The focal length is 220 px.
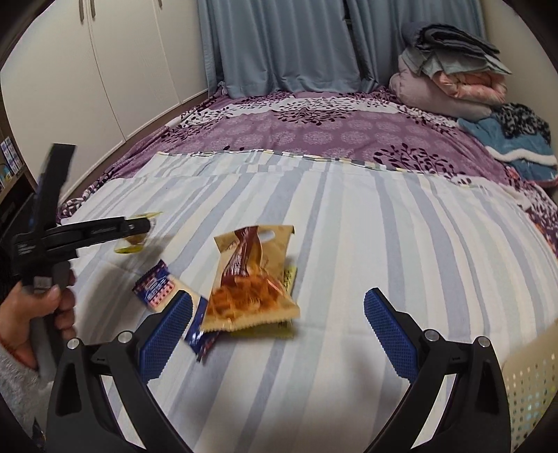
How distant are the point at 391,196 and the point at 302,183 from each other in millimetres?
143

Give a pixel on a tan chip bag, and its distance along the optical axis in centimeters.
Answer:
[253,278], 15.5 centimeters

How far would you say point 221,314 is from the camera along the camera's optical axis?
0.152m

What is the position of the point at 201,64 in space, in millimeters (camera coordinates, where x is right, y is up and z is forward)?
(-482, 1039, 993)

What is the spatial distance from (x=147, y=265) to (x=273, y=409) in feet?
0.746

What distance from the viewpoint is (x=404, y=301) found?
0.553ft

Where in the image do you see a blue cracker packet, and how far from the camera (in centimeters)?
(157,289), 19.2 centimeters

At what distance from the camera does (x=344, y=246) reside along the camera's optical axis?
0.230 m

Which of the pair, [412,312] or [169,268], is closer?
[412,312]

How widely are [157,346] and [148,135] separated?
107.7 centimetres

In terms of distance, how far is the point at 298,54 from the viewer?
0.923 m

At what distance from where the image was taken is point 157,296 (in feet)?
0.610

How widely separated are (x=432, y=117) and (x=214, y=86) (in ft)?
4.155

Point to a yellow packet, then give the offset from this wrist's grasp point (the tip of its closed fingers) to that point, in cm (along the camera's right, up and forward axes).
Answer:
(289, 278), offset (1.0, -0.9, 6.8)

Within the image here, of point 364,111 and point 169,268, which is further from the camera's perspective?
point 364,111

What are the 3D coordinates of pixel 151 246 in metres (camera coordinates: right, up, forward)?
(-0.184, -0.024, 0.272)

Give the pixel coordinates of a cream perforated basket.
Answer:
(534, 379)

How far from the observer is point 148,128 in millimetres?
819

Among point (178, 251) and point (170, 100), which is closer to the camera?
point (178, 251)

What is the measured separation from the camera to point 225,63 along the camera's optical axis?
1.008m

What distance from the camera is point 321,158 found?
51.2 centimetres
